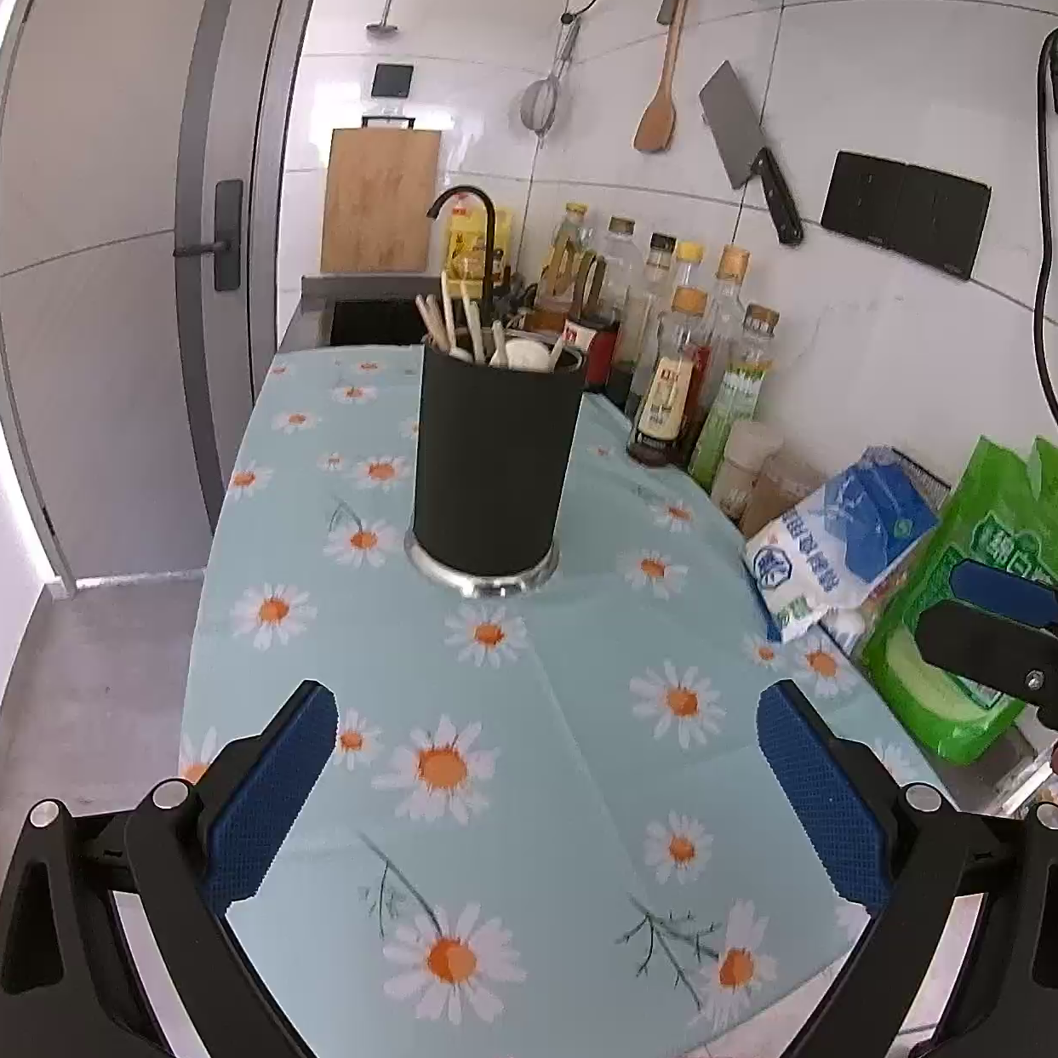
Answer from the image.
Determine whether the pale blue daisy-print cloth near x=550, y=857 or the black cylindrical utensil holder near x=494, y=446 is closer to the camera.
the pale blue daisy-print cloth

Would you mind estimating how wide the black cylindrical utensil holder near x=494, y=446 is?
9.9 cm

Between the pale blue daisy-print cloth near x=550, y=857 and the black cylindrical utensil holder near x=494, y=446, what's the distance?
23.3 cm

